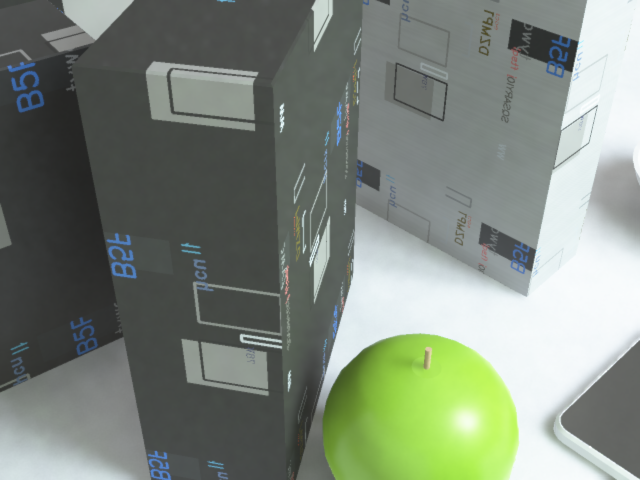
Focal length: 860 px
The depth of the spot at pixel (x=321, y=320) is 15.8 inches.
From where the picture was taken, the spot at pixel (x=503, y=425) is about 13.3 inches away.
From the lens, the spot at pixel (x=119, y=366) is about 17.5 inches away.
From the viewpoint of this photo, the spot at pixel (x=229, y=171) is 10.7 inches away.
